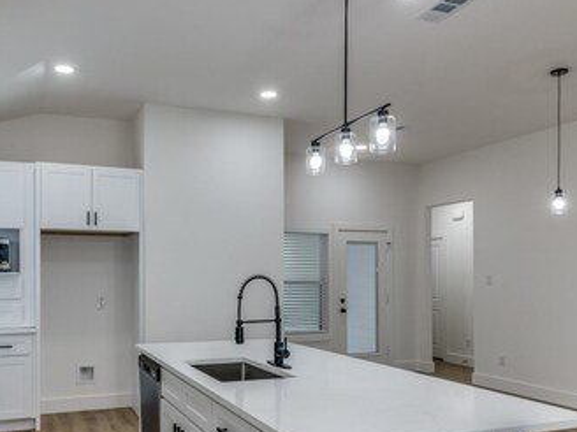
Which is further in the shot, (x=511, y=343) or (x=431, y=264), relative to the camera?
(x=431, y=264)

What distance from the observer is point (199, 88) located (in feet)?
15.8

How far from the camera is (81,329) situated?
5370 mm

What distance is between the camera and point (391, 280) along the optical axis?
309 inches

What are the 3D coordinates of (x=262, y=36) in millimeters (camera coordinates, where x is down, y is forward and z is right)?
(-1185, 3804, -185)

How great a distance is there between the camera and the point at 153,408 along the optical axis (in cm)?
328

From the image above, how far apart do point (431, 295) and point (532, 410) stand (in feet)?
20.2

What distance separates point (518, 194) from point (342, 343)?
2.75 m

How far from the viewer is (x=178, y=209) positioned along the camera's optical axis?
207 inches

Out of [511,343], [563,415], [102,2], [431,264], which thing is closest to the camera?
[563,415]

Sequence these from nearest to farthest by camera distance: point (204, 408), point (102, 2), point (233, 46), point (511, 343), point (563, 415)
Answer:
point (563, 415), point (204, 408), point (102, 2), point (233, 46), point (511, 343)

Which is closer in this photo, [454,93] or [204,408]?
[204,408]

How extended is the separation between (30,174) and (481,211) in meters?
5.26

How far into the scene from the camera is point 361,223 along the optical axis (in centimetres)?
770

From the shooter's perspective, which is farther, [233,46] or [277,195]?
[277,195]

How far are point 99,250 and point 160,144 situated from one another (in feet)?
4.25

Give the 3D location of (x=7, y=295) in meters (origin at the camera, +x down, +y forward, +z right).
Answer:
(0.70, 4.63, -2.47)

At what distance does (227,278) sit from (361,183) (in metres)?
3.01

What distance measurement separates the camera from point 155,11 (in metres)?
3.37

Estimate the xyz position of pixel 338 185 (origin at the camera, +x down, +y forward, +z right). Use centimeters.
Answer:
(-39, 758, 63)

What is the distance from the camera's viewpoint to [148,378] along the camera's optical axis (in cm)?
339

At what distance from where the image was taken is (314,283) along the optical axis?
24.2 feet

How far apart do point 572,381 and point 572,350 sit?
32cm
